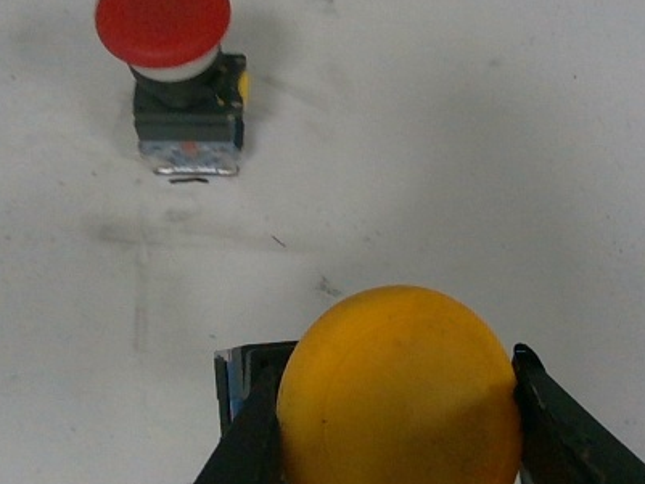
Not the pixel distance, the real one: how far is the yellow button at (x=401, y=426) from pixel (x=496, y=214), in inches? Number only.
6.6

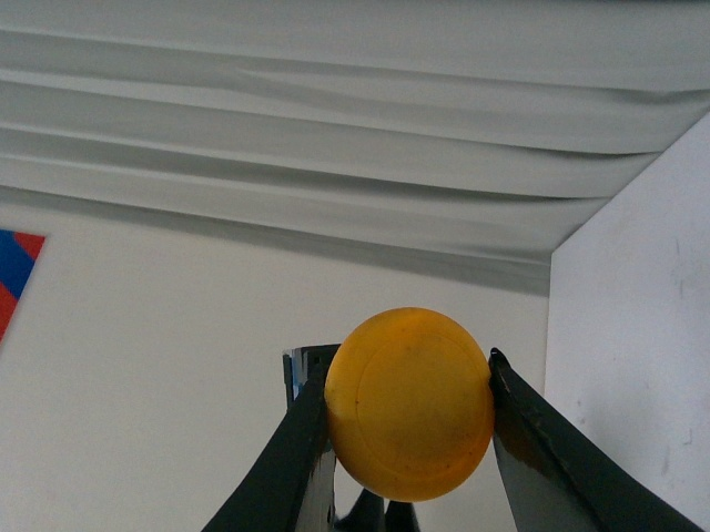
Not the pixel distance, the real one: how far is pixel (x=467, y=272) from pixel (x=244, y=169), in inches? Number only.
18.5

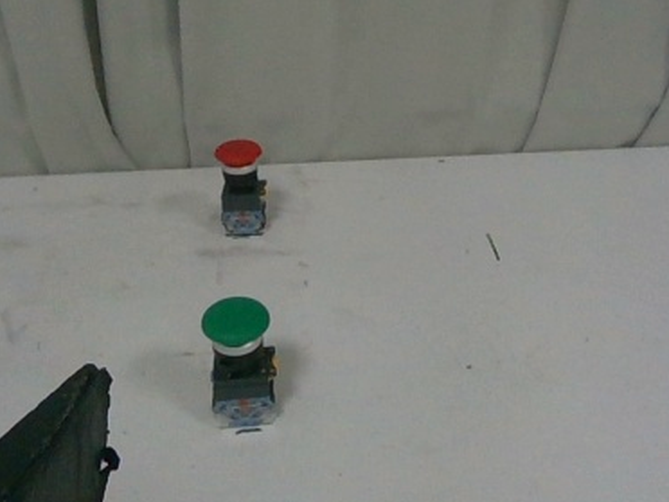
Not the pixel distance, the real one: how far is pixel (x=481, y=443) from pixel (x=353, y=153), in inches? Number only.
14.0

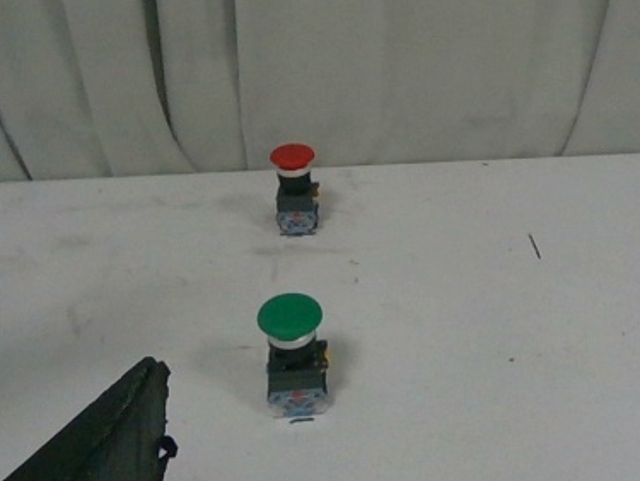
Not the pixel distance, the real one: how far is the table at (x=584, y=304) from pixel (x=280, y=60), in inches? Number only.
13.5

